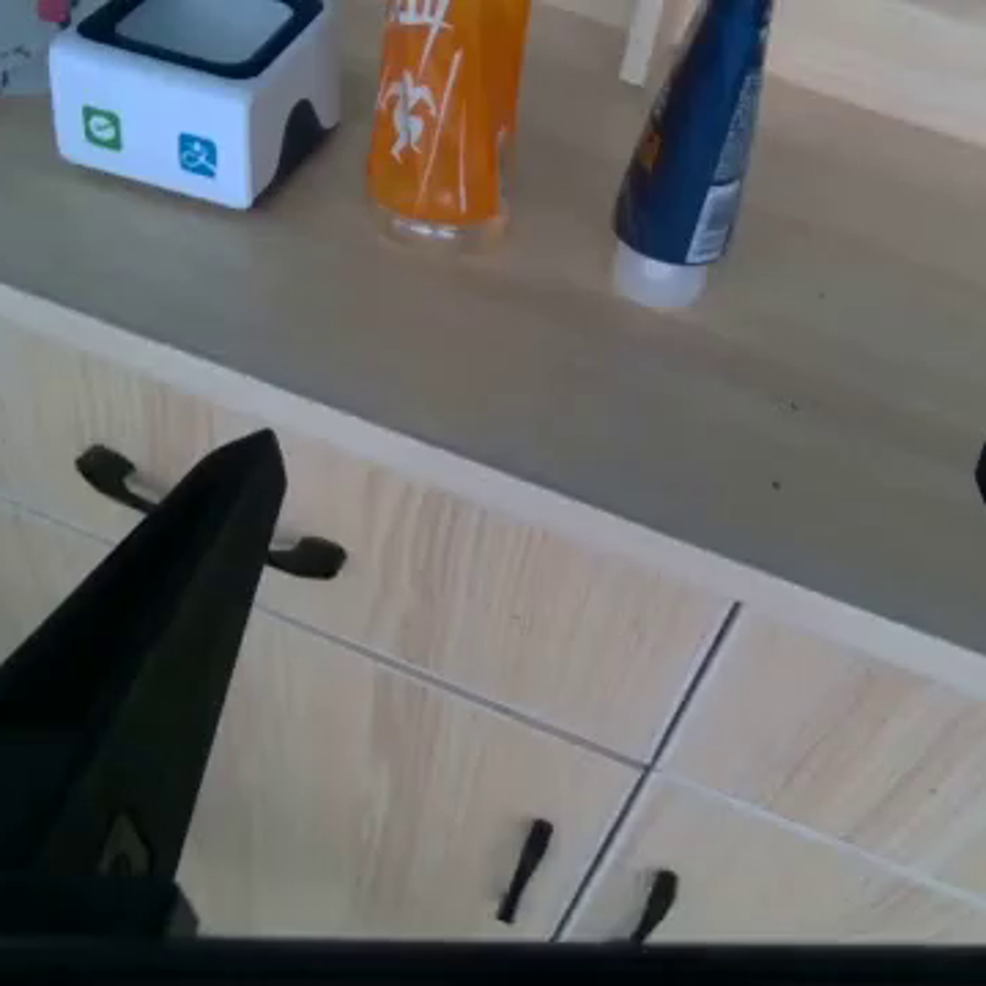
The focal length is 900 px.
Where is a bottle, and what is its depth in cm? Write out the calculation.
Position in the image: (456, 119)
Opposite edges: (377, 109), (513, 125)
Size in pixels = sqrt((513 - 377)**2 + (125 - 109)**2) = 137 px
True size ~ 6.0 cm
Depth = focal length * true size / size in pixels = 900 * 6.0 / 137 = 39.4 cm
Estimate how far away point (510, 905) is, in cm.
60.3
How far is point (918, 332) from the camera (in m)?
0.46
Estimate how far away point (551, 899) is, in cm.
60.4
